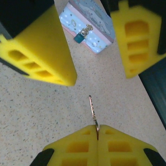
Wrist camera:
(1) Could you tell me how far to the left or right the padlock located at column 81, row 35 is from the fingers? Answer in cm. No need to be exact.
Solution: Left by 5 cm.
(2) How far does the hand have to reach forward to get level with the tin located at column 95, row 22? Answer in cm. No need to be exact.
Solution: 39 cm.
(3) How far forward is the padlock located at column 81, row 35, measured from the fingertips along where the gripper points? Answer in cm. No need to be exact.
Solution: 38 cm.
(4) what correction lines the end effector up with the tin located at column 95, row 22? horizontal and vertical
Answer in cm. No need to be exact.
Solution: Left by 0 cm / up by 3 cm.
